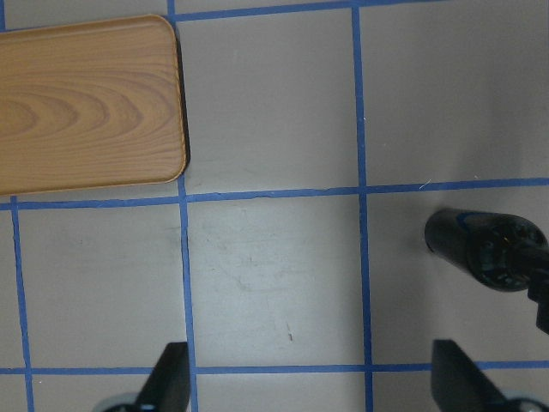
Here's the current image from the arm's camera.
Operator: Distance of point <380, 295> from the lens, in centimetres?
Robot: 52.5cm
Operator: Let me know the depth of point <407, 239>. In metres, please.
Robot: 0.518m
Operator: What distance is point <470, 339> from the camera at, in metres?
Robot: 0.520m
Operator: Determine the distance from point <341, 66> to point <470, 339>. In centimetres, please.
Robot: 39.4cm
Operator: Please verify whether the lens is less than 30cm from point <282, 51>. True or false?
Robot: False
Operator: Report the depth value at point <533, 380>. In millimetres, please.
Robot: 517mm
